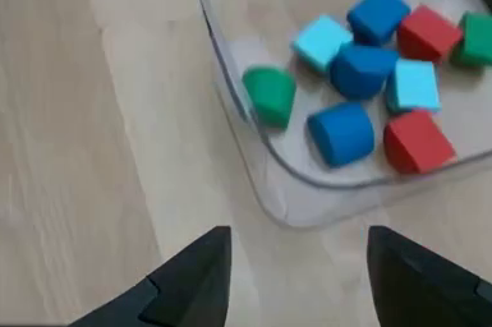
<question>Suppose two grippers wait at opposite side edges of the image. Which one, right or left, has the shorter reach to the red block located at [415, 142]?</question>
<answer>right</answer>
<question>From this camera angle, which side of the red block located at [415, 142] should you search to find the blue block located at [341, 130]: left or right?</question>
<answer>left</answer>
